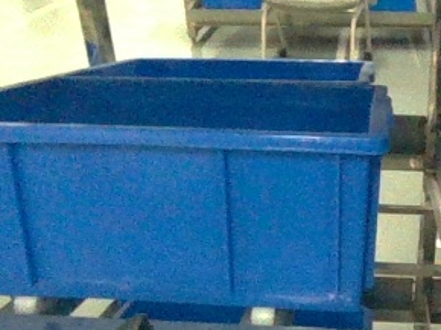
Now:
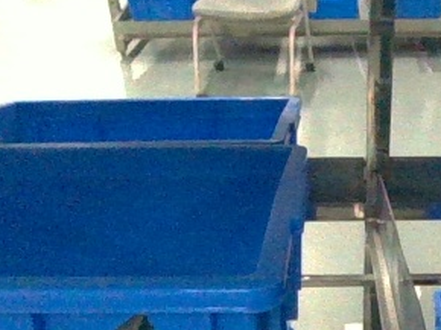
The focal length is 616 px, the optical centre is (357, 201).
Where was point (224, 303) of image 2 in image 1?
[348, 147]
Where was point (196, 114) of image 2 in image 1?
[285, 73]
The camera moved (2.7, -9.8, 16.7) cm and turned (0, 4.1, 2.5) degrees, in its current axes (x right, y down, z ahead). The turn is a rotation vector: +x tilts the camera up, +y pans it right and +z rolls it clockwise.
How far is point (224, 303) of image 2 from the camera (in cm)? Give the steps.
Same point in image 1: (348, 147)
Lens distortion: small
Without the rotation = (348, 147) rotated by (0, -4.1, -2.5) degrees = (301, 148)
Shift in y = 148 − 303 = -155 px
Pixels from centre = 148 − 201 = -53 px
Depth = (focal length × move down − pixels from centre × move ahead) / shift = (616 × (-9.8) − (-53) × 16.7) / (-155) = (-6036.8 − (-885.1)) / (-155) = -5151.7 / (-155) = 33.2 cm
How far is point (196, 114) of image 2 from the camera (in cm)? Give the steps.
Same point in image 1: (285, 73)
Lens distortion: small
Without the rotation = (285, 73) rotated by (0, -4.1, -2.5) degrees = (234, 76)
Shift in x = 234 − 196 = 38 px
Pixels from centre = 234 − 357 = -123 px
Depth = (focal length × move right − pixels from centre × move ahead) / shift = (616 × 2.7 − (-123) × 16.7) / 38 = (1663.2 − (-2054.1)) / 38 = 3717.3 / 38 = 97.8 cm
